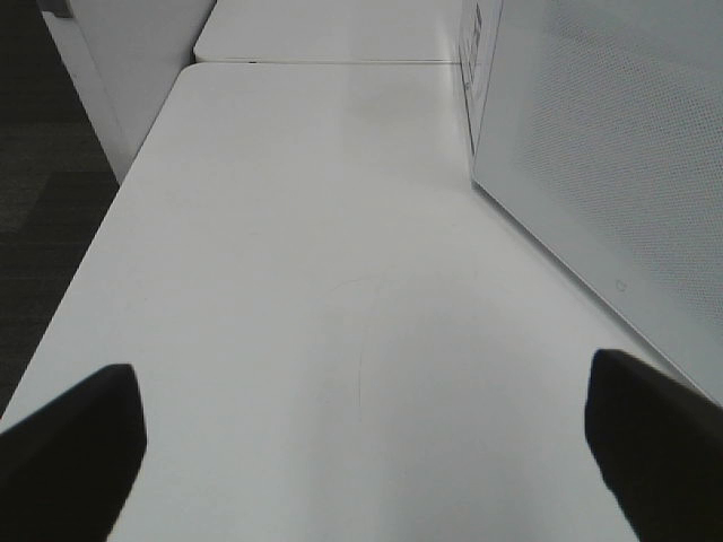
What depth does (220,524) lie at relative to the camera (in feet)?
1.11

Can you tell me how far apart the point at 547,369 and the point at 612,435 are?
1.021ft

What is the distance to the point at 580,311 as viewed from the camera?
439 mm

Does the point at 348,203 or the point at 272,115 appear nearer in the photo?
the point at 348,203

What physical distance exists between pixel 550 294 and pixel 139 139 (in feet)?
1.46

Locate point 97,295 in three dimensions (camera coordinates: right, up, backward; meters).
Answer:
(-0.216, -0.040, -0.464)

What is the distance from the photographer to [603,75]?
1.161 feet

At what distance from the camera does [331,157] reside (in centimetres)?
57.9

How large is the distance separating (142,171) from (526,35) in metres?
0.39

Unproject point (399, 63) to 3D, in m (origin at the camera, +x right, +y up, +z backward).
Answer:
(0.050, 0.228, -0.698)

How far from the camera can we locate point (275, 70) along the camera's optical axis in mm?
696

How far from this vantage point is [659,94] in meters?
0.32

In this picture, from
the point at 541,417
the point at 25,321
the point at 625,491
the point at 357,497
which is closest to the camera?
the point at 625,491

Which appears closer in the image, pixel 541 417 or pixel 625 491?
pixel 625 491

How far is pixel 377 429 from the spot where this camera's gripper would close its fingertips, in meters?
0.27

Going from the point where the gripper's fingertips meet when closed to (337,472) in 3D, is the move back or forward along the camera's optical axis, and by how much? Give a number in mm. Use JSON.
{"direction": "forward", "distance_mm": 237}

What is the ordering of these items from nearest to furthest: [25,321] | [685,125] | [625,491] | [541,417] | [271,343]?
[625,491] < [685,125] < [541,417] < [271,343] < [25,321]

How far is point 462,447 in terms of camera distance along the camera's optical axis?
36.6 centimetres

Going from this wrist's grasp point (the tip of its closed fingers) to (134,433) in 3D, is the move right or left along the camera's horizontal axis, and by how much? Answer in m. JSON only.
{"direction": "left", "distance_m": 0.046}

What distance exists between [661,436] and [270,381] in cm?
33.7

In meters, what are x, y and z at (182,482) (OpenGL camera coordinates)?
(-0.112, -0.150, -0.357)

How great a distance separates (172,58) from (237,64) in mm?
78

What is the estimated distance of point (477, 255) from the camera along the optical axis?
1.579 ft

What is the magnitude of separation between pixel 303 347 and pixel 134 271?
0.556ft

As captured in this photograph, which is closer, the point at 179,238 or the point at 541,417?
the point at 541,417

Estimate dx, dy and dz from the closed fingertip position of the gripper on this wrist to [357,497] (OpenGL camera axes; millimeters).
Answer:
(-1, -123, -226)

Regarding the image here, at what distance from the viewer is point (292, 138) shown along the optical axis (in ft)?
1.98
